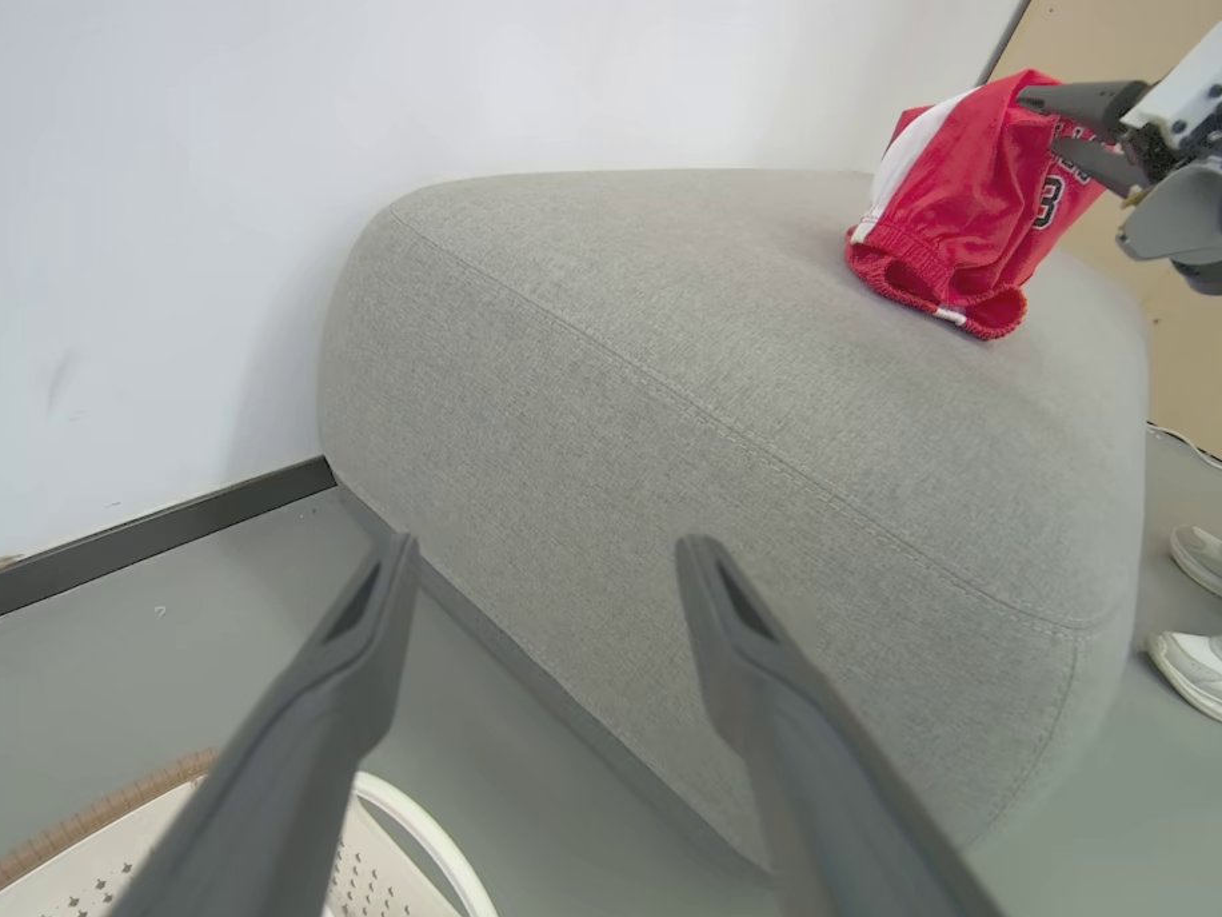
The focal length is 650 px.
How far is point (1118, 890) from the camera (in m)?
0.53
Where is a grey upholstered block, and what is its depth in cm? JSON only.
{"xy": [622, 369], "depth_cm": 34.7}
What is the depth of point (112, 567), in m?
0.52
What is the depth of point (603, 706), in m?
0.39
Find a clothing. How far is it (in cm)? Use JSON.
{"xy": [978, 198], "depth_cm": 40.5}
